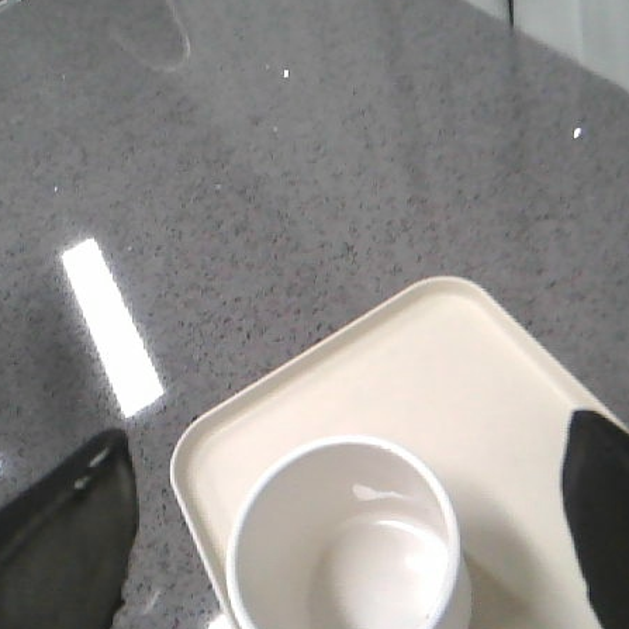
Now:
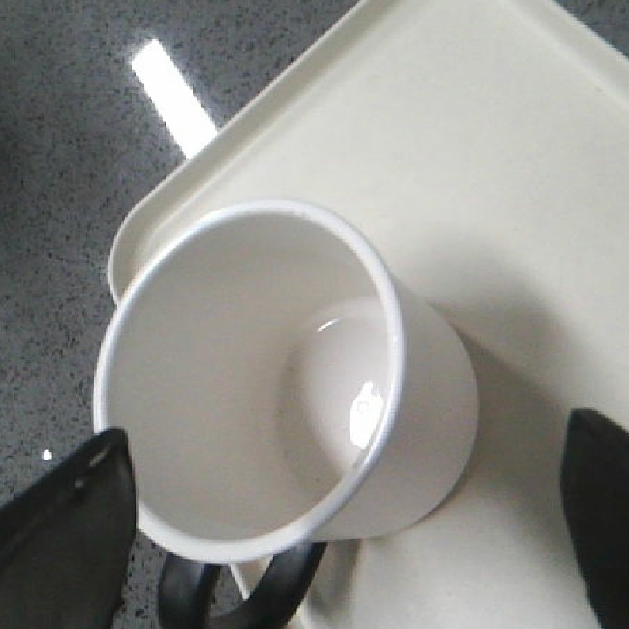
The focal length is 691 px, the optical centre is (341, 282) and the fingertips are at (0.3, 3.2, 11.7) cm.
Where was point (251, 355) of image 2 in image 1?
[302, 546]
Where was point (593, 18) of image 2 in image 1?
[543, 341]
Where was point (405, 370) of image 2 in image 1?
[459, 556]
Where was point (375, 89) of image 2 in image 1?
[393, 360]
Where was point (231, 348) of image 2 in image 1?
[294, 539]
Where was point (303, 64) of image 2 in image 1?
[337, 337]
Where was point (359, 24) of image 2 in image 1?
[381, 316]
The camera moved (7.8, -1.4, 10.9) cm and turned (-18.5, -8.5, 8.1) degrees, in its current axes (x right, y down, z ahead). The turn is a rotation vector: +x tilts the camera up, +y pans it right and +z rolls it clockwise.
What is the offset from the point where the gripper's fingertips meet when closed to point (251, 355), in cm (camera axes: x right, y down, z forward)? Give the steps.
In image 1: (302, 546)
Lens distortion: small
Corrected for the turn = (302, 546) rotated by (18.5, 8.5, -8.1) degrees = (425, 308)
Shift in x = 425 - 251 = 174 px
Pixels from centre = 425 - 341 = 84 px
Depth = (focal length * move right - pixels from centre * move ahead) / shift = (691 * 7.8 - 84 * 10.9) / 174 = (5389.8 - 915.6) / 174 = 4474.2 / 174 = 25.7 cm
Right of the camera = (x - centre x) * depth / focal length = (251 - 341) * 25.7 / 691 = -3.3 cm
Down from the camera = (y - centre y) * depth / focal length = (355 - 282) * 25.7 / 691 = 2.7 cm
Offset = (right, down, depth) - fingertips = (-3.3, 2.7, 25.7) - (0.3, 3.2, 11.7) = (-3.6, -0.5, 14.0) cm
Between the fingers? no
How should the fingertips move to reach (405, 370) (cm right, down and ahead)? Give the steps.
In image 1: (459, 556)
Lens distortion: small
Corrected for the turn = (459, 556) rotated by (18.5, 8.5, -8.1) degrees = (578, 300)
Shift in x = 578 - 405 = 173 px
Pixels from centre = 578 - 341 = 237 px
Depth = (focal length * move right - pixels from centre * move ahead) / shift = (691 * 7.8 - 237 * 10.9) / 173 = (5389.8 - 2583.3) / 173 = 2806.5 / 173 = 16.2 cm
Right of the camera = (x - centre x) * depth / focal length = (405 - 341) * 16.2 / 691 = 1.5 cm
Down from the camera = (y - centre y) * depth / focal length = (370 - 282) * 16.2 / 691 = 2.1 cm
Offset = (right, down, depth) - fingertips = (1.5, 2.1, 16.2) - (0.3, 3.2, 11.7) = (1.2, -1.1, 4.5) cm
Between the fingers? no
